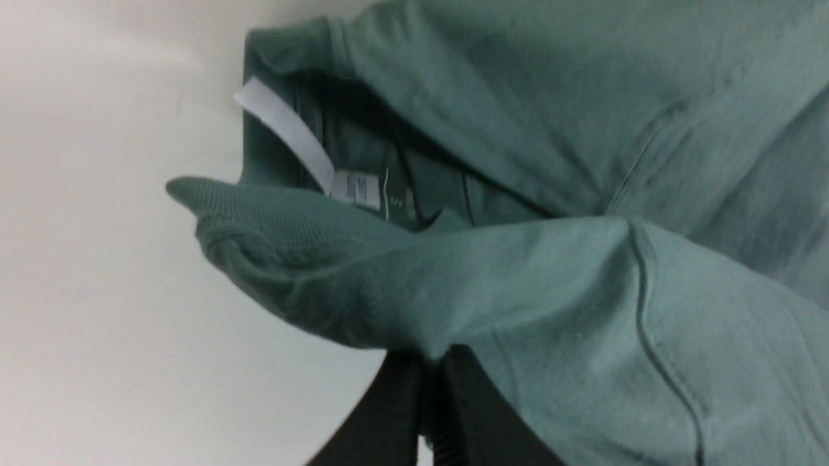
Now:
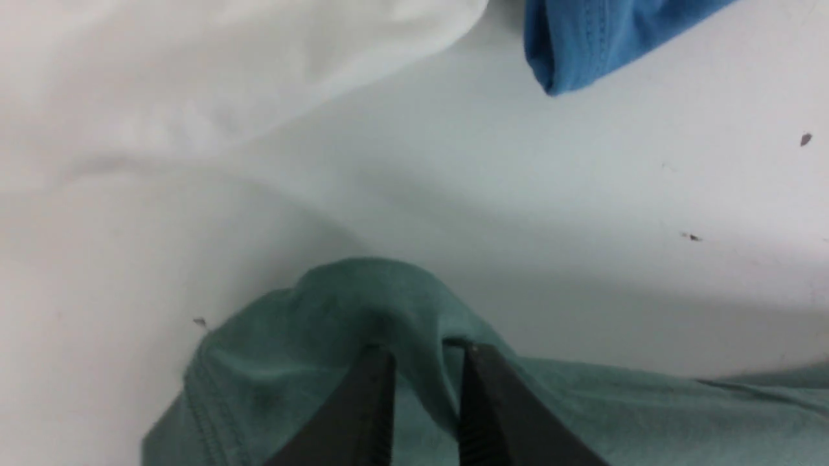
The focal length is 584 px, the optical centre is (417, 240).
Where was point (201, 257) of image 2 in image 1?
out of view
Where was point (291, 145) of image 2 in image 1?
out of view
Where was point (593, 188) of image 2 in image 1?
out of view
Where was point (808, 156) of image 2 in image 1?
out of view
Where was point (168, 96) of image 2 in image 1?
out of view
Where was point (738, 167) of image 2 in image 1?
out of view
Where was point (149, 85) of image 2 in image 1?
out of view
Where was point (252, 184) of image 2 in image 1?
out of view
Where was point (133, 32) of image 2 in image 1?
out of view
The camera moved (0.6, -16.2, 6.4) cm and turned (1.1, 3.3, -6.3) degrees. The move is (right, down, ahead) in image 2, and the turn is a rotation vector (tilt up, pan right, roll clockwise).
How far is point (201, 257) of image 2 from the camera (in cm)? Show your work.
In image 1: out of view, so can't triangulate
Estimated depth ≈ 15.3 cm
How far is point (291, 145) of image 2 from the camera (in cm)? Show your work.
In image 1: out of view, so can't triangulate
Estimated depth ≈ 15.3 cm
